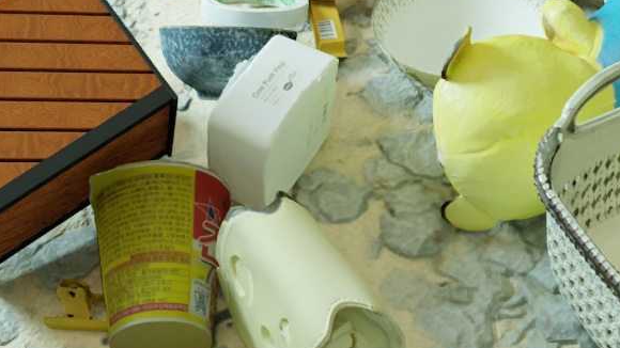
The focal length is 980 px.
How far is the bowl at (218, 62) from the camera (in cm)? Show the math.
Endpoints: (159, 37), (296, 37)
True size ≈ 11.3 cm
Size in pixels = 296 - 159 = 137 px
Depth = focal length × true size / size in pixels = 980 × 11.3 / 137 = 80.8 cm
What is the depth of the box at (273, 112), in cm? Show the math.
Endpoints: (328, 54), (234, 201)
True size ≈ 13.2 cm
Size in pixels = √((328 - 234)² + (201 - 54)²) = 174 px
Depth = focal length × true size / size in pixels = 980 × 13.2 / 174 = 74.3 cm
